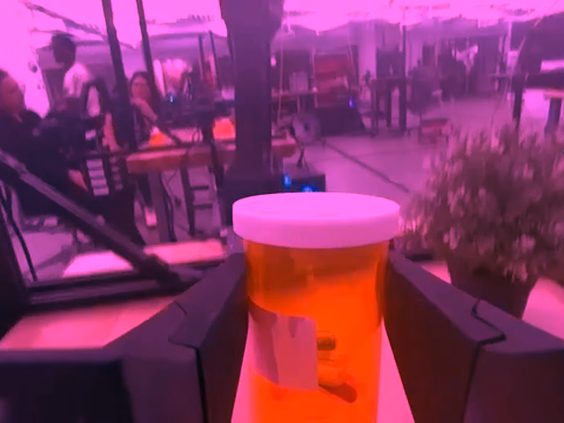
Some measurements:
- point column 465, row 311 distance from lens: 7.0 centimeters
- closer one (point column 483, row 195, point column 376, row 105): Point column 483, row 195
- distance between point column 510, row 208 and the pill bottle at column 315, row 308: 29.8 centimeters
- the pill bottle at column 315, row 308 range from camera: 9.0 centimeters
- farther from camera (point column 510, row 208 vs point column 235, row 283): Point column 510, row 208
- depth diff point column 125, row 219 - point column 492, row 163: 150.4 centimeters
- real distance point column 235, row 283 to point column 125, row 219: 191.3 centimeters
